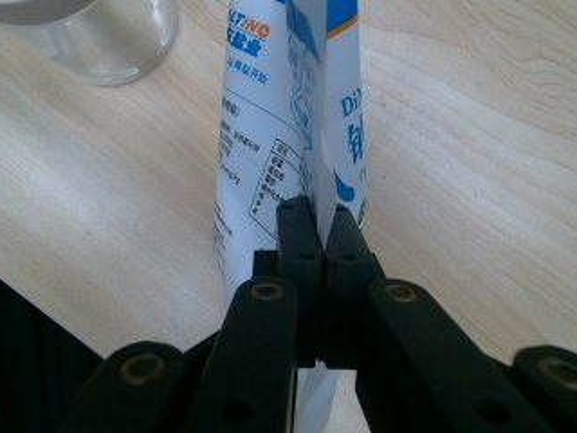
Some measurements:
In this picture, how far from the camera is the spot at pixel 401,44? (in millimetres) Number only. 225
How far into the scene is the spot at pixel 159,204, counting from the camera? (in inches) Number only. 8.7
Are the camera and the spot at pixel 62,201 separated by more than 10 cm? yes
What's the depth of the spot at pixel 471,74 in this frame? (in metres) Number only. 0.228
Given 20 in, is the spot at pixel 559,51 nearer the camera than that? yes
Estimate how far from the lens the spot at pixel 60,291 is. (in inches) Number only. 8.6
